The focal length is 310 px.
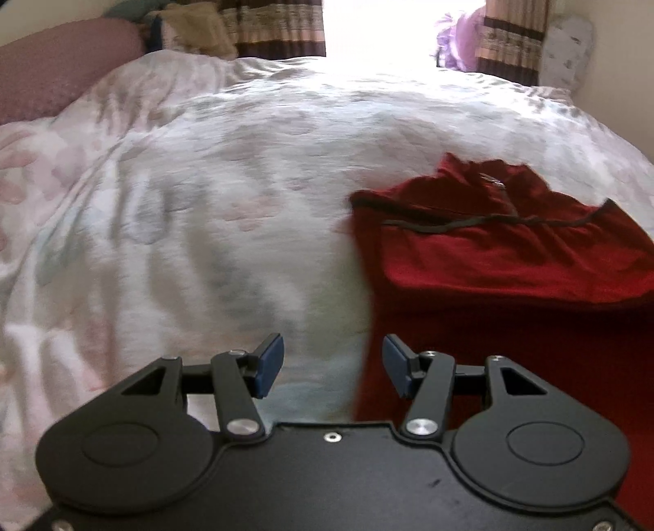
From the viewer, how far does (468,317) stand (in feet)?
0.72

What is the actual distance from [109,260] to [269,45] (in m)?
1.60

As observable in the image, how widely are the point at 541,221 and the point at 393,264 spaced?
0.20 m

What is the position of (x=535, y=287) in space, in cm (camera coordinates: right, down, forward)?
(17.9, 1.7, 22.5)

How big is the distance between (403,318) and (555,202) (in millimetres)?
288

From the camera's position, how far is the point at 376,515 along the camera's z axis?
0.124 feet

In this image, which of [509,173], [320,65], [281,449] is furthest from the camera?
[320,65]

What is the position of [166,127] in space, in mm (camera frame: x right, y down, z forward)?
(-387, -331, 577)

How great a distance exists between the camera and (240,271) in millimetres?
264

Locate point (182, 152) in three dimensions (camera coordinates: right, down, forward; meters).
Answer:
(-0.260, -0.202, 0.454)

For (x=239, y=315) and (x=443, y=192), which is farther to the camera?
(x=443, y=192)

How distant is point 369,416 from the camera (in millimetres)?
178

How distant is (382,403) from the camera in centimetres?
18.3

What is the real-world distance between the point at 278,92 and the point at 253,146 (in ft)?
1.10

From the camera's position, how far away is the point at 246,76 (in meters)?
0.91

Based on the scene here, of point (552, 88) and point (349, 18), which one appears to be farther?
point (349, 18)

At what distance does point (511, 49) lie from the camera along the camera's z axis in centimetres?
125.0

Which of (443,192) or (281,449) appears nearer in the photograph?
(281,449)

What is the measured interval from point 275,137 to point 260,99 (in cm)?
27.2

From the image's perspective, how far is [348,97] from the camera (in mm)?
602

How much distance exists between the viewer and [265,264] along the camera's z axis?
0.884ft

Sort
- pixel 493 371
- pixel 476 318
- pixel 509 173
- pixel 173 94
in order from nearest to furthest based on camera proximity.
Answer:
pixel 493 371 → pixel 476 318 → pixel 509 173 → pixel 173 94

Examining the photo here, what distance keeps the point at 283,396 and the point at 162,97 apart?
0.92 m
